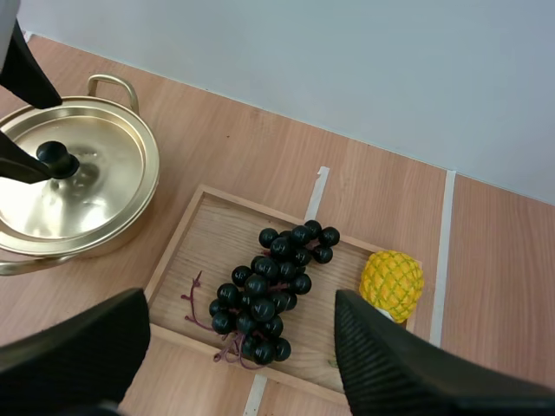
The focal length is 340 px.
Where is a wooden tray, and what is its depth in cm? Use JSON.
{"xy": [214, 238], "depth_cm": 36.6}
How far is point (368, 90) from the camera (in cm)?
37.8
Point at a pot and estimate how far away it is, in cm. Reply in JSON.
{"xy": [85, 214], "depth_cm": 29.8}
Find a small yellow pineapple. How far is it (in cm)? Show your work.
Location: (392, 283)
Edges: (367, 263), (417, 299)
Apparent span = sqrt((417 - 367)**2 + (299 - 263)**2) = 62 px
Actual span ~ 5.5 cm
Distance = focal length * actual span / apparent span = 340 * 5.5 / 62 = 30.2 cm
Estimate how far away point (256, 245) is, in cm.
36.7
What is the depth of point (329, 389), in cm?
31.1
